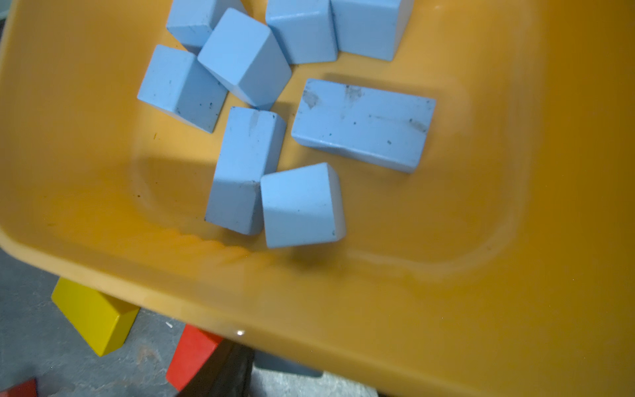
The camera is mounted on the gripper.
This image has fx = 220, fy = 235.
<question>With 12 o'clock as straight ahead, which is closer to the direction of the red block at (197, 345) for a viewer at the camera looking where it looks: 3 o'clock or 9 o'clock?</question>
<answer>9 o'clock</answer>
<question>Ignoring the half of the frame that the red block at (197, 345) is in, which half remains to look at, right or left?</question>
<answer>right</answer>
